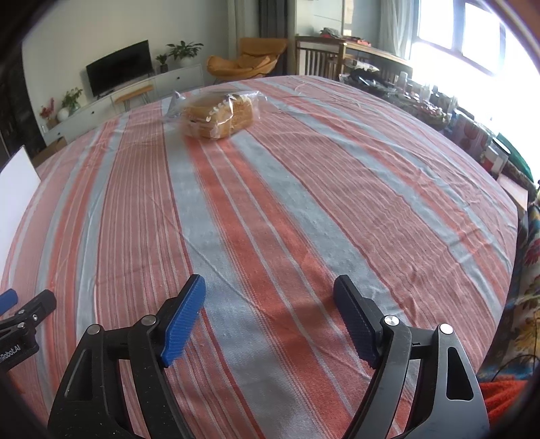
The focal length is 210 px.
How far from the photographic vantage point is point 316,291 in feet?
0.389

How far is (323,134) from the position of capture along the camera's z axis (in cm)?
25.0

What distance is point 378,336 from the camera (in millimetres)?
62

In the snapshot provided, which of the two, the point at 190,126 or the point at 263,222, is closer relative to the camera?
the point at 263,222

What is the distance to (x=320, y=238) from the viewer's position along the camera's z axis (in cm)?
14.4

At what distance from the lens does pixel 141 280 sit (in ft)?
0.398

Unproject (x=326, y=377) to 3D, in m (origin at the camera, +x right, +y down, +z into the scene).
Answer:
(0.031, 0.081, 0.084)

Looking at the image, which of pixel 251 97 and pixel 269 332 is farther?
pixel 251 97

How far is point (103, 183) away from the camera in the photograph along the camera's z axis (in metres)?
0.198

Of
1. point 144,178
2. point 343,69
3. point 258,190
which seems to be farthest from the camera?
point 343,69

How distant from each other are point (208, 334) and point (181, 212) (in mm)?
101

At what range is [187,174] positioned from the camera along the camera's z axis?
19.6 centimetres

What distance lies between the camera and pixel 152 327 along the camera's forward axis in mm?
65

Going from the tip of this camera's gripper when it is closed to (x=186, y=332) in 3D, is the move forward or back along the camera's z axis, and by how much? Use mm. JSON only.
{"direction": "back", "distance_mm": 46}

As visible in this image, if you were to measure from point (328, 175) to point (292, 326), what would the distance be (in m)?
0.142

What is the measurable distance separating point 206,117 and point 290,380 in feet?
0.797

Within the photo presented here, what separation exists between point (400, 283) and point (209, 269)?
0.130 meters

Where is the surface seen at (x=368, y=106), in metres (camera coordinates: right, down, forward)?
(0.218, -0.253, 0.360)

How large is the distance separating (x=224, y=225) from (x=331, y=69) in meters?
2.079

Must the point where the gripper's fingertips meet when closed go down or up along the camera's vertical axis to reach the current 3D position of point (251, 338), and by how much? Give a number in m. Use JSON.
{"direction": "down", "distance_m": 0.026}

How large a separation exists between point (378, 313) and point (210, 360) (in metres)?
0.087

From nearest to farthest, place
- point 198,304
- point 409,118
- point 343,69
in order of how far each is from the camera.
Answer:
point 198,304 → point 409,118 → point 343,69

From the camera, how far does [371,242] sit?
0.140 meters

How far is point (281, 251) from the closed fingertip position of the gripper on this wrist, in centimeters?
2.2

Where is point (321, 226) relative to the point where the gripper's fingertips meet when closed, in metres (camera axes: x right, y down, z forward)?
(0.039, -0.035, 0.022)

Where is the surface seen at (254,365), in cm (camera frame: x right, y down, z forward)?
(-0.6, 7.4, 9.1)

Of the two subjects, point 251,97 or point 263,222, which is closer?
point 263,222
